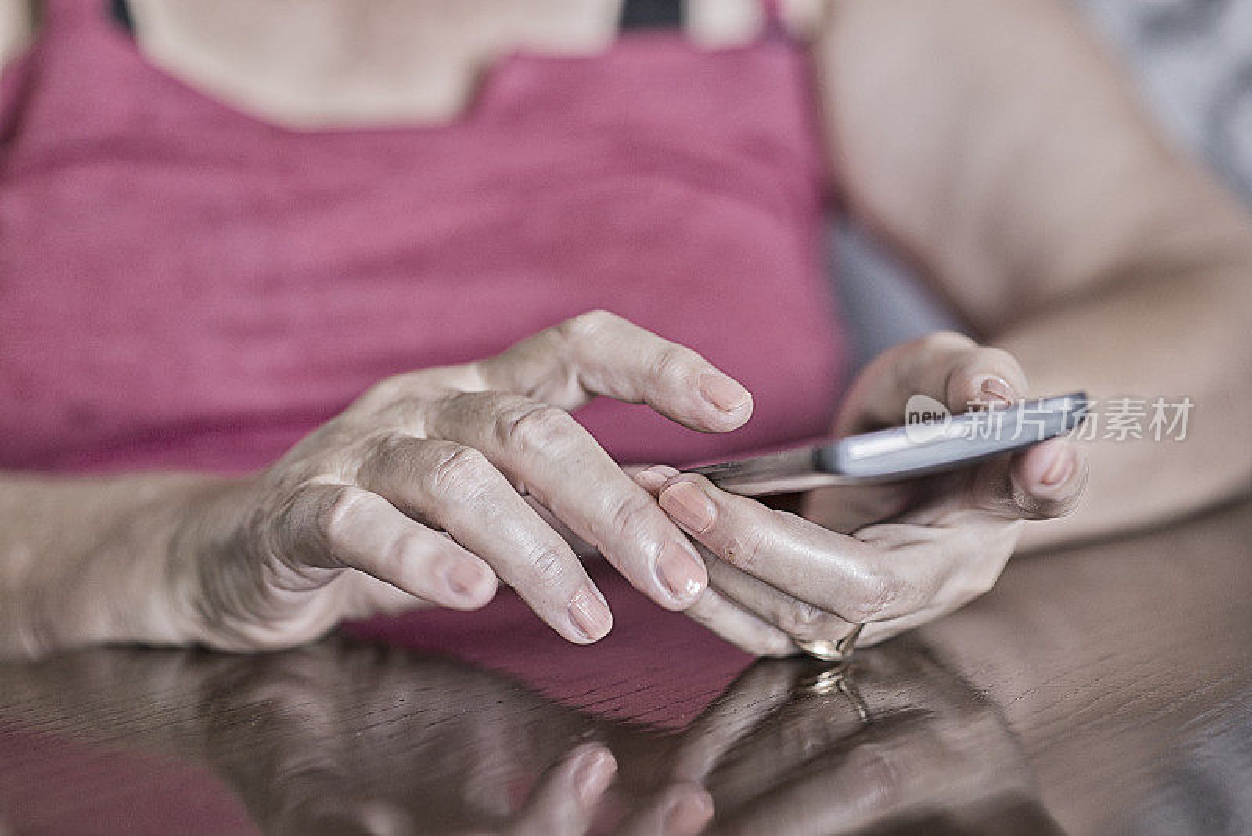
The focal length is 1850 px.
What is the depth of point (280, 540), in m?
0.556
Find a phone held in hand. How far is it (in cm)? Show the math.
Position in the image: (902, 448)
Edges: (689, 470), (1086, 410)
Size in the image = sqrt((1086 - 689)**2 + (470 - 410)**2) = 402 px
Actual size ~ 10.8 cm
Depth = focal length * actual size / size in the image = 1850 * 10.8 / 402 = 49.7 cm
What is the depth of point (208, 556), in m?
0.593
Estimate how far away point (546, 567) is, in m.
0.527
